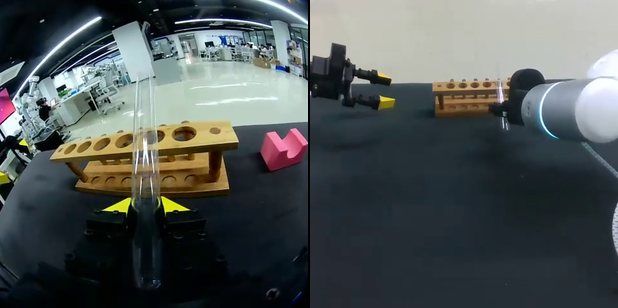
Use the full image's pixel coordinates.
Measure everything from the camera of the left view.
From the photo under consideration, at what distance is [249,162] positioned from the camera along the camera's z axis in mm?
165

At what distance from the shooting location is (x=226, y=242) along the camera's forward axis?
0.104 meters

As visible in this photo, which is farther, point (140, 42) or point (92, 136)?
point (140, 42)

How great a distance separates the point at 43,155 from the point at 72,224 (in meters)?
0.394

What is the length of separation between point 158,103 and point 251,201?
2.557 meters

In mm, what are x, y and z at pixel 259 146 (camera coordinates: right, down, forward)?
(177, -11, 177)

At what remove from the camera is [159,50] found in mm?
4373

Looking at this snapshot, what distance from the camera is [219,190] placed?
14.3cm

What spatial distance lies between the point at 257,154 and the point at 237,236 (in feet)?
0.430

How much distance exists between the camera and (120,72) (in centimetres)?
444.8

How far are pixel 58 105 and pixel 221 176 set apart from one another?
151.78 inches

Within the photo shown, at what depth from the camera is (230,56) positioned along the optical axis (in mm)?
4130

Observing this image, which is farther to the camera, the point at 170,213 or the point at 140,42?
the point at 140,42

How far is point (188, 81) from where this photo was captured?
3091mm

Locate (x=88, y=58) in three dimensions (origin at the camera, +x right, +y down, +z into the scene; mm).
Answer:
(-3021, -4427, 4556)

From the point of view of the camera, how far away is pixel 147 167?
0.324 ft

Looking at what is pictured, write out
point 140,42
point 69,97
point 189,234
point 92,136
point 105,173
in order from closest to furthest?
point 189,234
point 105,173
point 92,136
point 69,97
point 140,42
